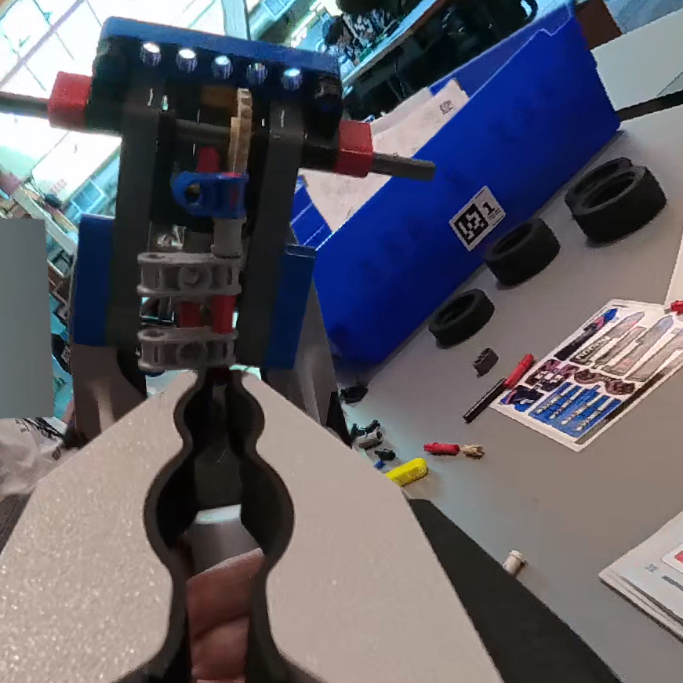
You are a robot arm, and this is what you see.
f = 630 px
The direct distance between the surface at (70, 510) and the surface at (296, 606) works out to 1.4in.
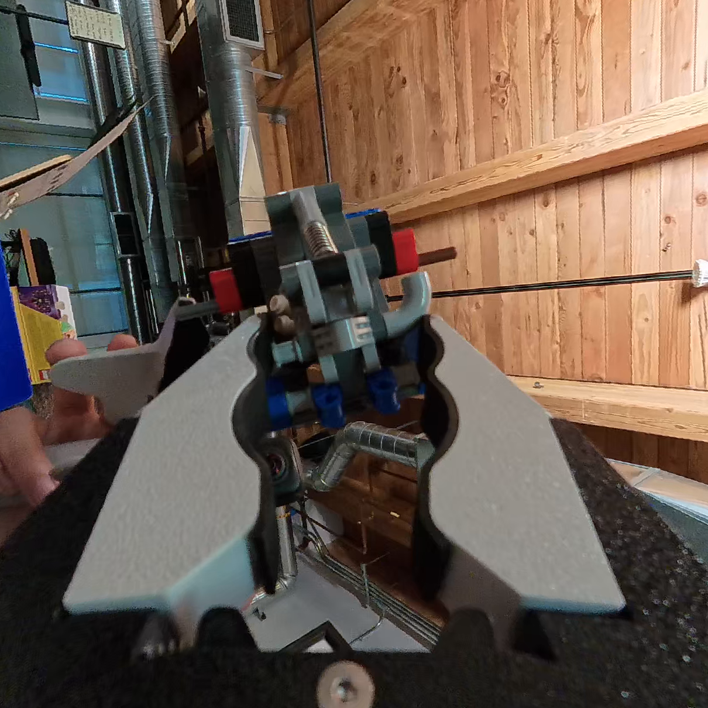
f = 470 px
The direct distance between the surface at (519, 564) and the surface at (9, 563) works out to 2.8in.
